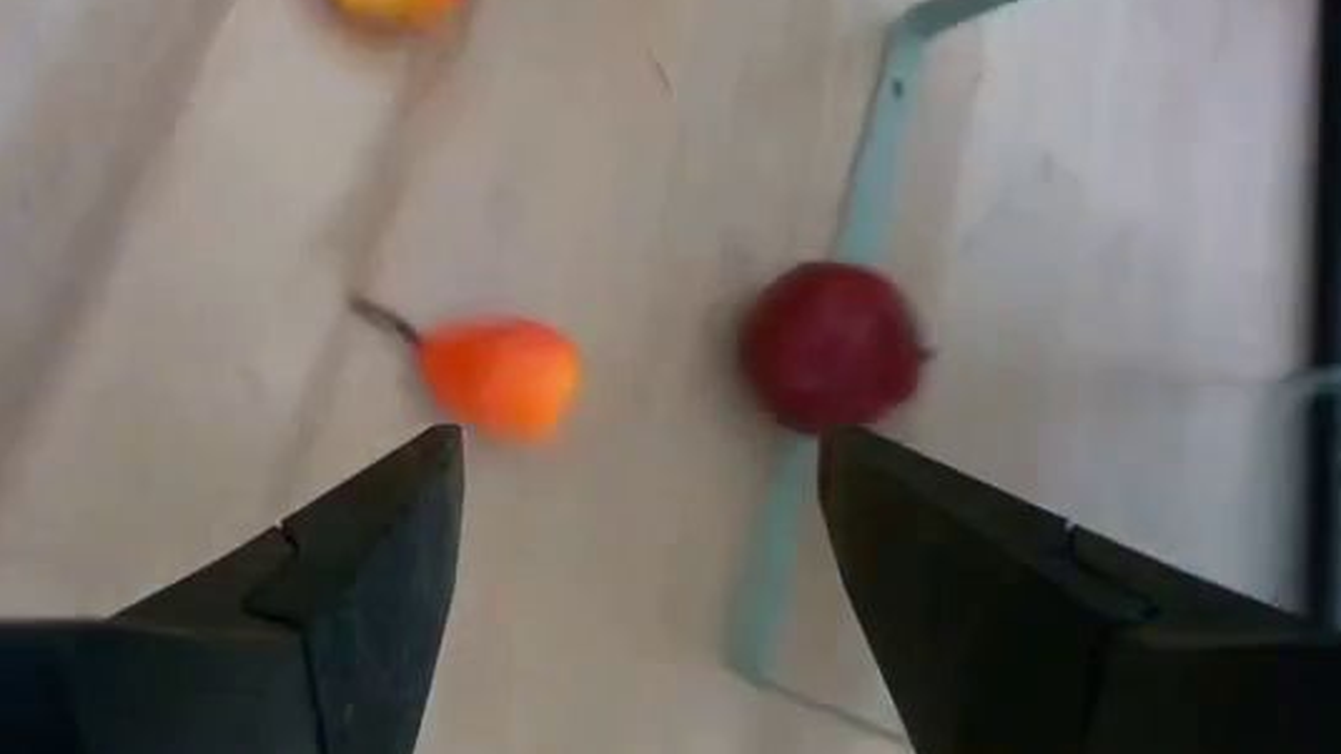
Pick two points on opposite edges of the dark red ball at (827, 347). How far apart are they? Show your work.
Physical size ≈ 4.6 cm
Opposite edges: (754, 384), (909, 307)
Apparent size = sqrt((909 - 754)^2 + (384 - 307)^2) = 173 px
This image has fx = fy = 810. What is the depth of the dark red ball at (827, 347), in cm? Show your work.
Depth = focal length * physical size / apparent size = 810 * 4.6 / 173 = 21.5 cm
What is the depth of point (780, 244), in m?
0.247
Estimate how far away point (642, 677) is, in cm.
20.7
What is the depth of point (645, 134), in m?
0.223
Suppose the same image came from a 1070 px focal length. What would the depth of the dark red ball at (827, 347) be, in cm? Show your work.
Depth = focal length * physical size / apparent size = 1070 * 4.6 / 173 = 28.5 cm
